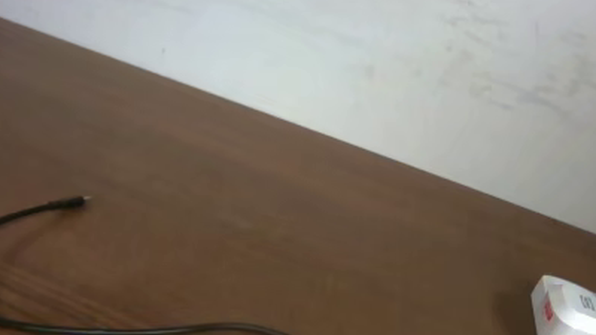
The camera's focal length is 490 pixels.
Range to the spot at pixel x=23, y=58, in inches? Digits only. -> 24.4
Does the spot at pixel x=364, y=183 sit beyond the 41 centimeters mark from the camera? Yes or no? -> yes
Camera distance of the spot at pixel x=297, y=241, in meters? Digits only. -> 0.421
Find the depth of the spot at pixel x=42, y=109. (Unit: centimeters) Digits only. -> 52.3
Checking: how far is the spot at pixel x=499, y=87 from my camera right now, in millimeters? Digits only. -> 559
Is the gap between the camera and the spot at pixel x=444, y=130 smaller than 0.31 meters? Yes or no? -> no
